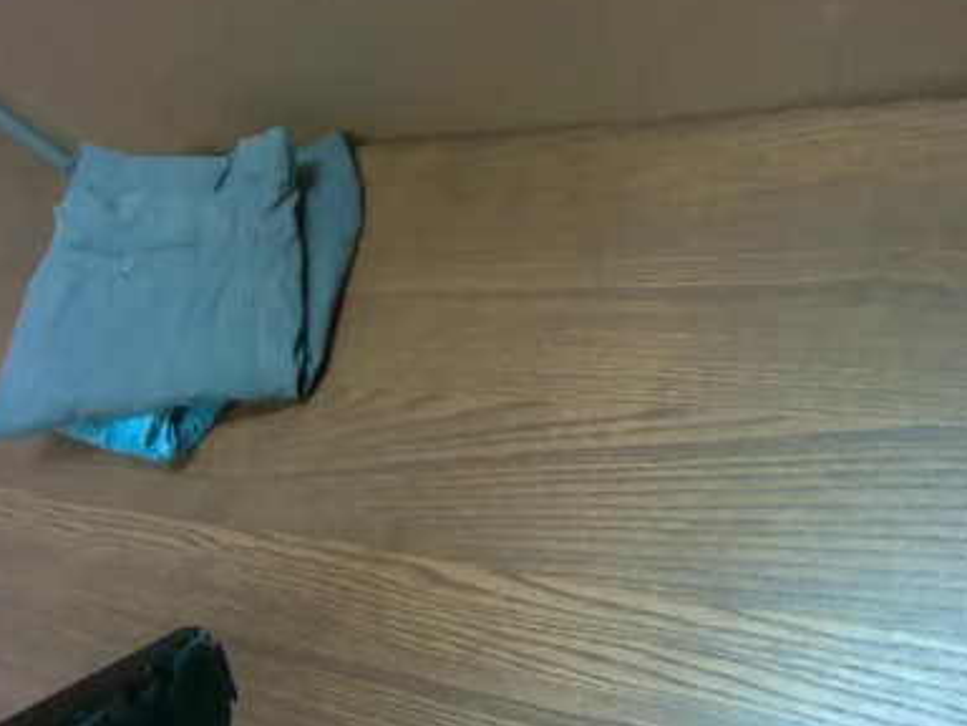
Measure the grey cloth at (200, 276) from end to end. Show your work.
Actual size ~ 26.9 cm
Opposite edges: (26, 293), (345, 263)
Size in the image = sqrt((345 - 26)**2 + (293 - 263)**2) = 320 px
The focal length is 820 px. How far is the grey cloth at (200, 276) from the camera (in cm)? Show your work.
Depth = focal length * actual size / size in the image = 820 * 26.9 / 320 = 68.9 cm
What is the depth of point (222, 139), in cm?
83.1
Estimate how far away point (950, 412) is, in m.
0.471
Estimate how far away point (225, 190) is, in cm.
68.3
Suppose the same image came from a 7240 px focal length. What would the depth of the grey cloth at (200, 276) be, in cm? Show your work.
Depth = focal length * actual size / size in the image = 7240 * 26.9 / 320 = 608.6 cm
